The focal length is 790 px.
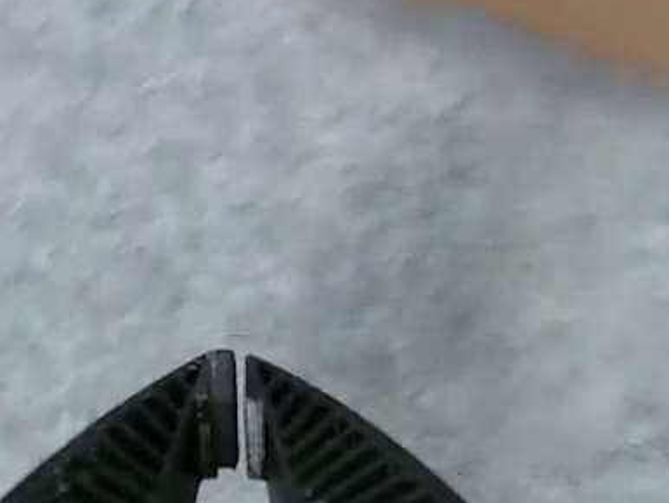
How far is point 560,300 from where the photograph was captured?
0.854 feet

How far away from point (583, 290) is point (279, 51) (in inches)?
4.88

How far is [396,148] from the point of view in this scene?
25.1 centimetres

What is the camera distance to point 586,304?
26.3cm

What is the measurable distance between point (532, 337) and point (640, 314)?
0.131 feet

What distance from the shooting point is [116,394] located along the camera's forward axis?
21.1cm

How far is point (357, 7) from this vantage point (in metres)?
0.255

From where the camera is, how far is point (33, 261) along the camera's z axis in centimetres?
20.9

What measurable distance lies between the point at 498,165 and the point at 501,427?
0.083 metres

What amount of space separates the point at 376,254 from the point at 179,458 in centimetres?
14.0

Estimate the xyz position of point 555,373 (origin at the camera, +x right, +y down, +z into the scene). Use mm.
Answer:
(69, 38, 255)

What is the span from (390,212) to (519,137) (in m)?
0.054

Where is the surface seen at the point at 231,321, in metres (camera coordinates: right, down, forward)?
(-0.029, 0.020, 0.224)

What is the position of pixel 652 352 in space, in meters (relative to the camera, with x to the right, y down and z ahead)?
(0.103, 0.033, 0.267)

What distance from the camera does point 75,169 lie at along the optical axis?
8.50 inches

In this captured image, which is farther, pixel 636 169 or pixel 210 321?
pixel 636 169

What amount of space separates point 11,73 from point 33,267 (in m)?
0.056

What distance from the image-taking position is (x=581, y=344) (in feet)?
0.852

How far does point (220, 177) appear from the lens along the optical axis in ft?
0.752
